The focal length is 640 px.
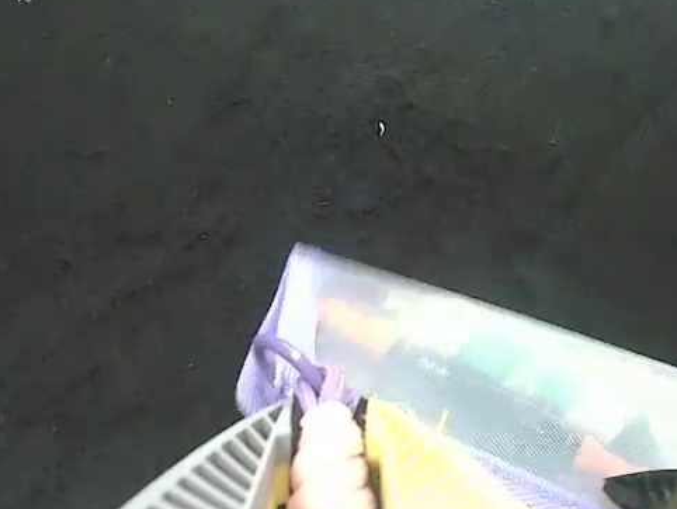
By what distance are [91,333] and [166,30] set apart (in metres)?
0.151

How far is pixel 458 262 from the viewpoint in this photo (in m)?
0.294

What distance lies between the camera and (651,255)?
0.310m

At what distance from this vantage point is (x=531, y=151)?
1.047ft

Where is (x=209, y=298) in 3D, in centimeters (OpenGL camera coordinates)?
(-5.5, -1.9, -27.2)

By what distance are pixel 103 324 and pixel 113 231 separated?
4.0 centimetres

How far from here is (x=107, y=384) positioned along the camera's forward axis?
25.4 cm

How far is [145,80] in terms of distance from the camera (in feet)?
0.984

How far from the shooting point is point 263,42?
31.7 centimetres

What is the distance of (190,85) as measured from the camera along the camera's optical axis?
30.3 centimetres

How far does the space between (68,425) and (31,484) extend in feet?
0.077

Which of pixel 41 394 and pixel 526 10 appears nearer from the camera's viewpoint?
pixel 41 394

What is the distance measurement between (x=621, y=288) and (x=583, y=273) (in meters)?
0.019

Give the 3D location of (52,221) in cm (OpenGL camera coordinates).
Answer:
(-12.1, 1.4, -27.2)

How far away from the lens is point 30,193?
27.5cm

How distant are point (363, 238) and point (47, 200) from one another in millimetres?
138

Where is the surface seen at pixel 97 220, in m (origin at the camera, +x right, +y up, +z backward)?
(-0.104, 0.015, -0.275)

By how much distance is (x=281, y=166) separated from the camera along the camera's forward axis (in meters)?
0.296

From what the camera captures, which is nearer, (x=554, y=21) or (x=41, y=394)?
(x=41, y=394)

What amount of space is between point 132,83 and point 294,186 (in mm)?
90
